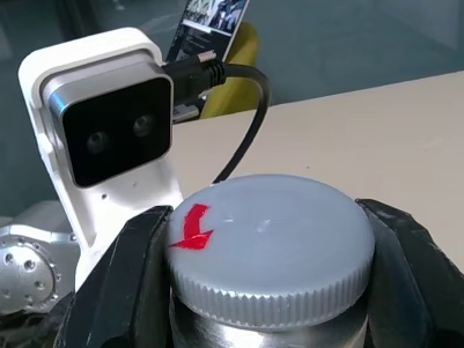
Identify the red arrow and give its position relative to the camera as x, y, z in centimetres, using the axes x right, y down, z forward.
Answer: [-0.8, 1.1, 10.9]
